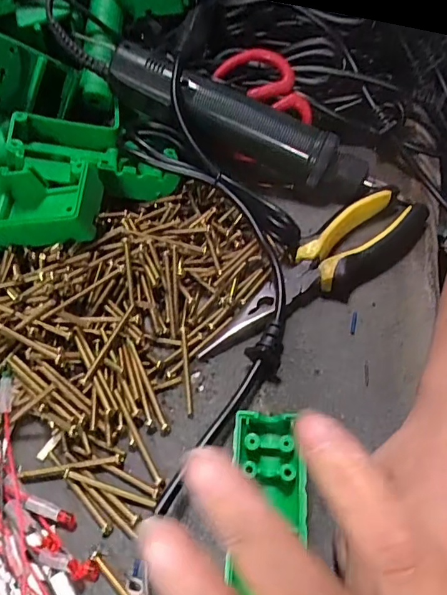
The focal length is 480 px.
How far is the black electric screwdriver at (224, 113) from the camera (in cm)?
37.2
